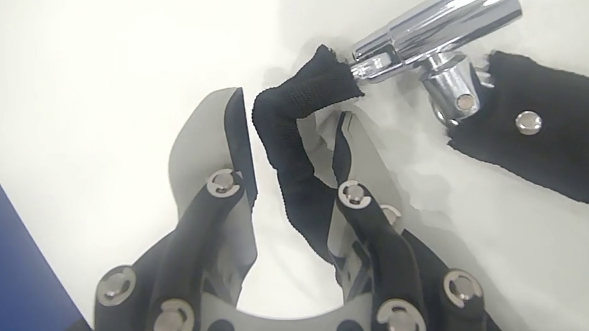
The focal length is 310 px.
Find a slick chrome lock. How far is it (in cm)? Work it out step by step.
Position in the image: (423, 40)
Endpoints: (418, 5), (478, 109)
Size in the image = √((478 − 418)² + (109 − 5)²) = 120 px
True size ≈ 3.9 cm
Distance from the camera = focal length × true size / size in the image = 310 × 3.9 / 120 = 10.1 cm
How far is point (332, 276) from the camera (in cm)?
16.1
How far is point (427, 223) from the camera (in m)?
0.130
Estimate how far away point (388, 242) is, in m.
0.075
